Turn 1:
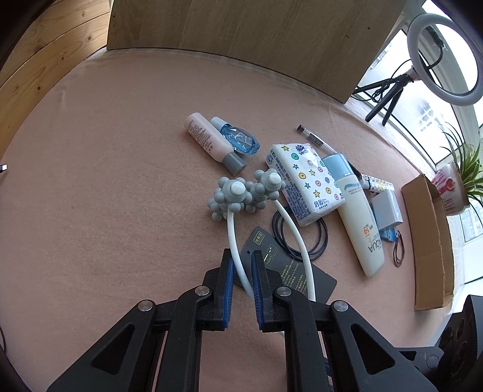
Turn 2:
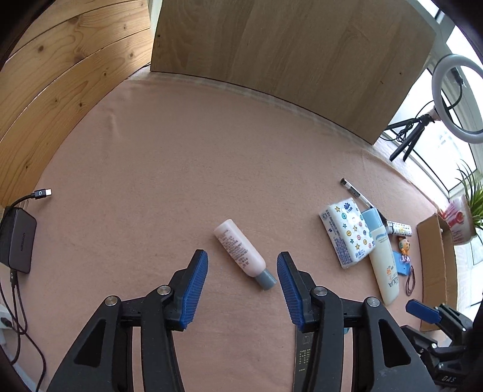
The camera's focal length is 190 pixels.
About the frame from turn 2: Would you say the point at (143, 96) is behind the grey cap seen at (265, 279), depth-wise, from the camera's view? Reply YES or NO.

YES

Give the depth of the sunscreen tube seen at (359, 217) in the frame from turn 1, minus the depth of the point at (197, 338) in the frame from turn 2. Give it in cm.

3.8 centimetres

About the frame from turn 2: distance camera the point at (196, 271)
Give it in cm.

9.4 centimetres

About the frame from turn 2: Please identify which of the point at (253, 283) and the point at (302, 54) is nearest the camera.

the point at (253, 283)

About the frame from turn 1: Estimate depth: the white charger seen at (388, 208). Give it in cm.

18.1 centimetres

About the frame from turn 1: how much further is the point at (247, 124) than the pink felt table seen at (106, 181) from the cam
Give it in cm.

7.1 centimetres

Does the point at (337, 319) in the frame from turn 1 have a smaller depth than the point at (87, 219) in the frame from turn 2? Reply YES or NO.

YES

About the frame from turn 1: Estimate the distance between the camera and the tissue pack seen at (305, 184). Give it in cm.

14.7 centimetres

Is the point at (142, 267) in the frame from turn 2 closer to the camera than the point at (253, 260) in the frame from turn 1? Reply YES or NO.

NO

